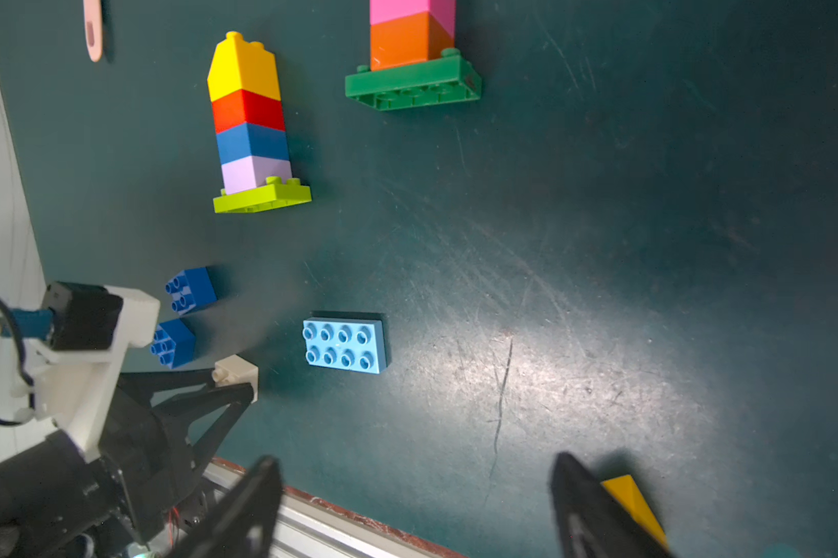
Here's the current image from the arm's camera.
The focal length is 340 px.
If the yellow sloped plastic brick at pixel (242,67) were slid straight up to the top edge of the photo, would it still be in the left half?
Yes
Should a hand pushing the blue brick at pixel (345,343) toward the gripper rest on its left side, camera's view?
Yes
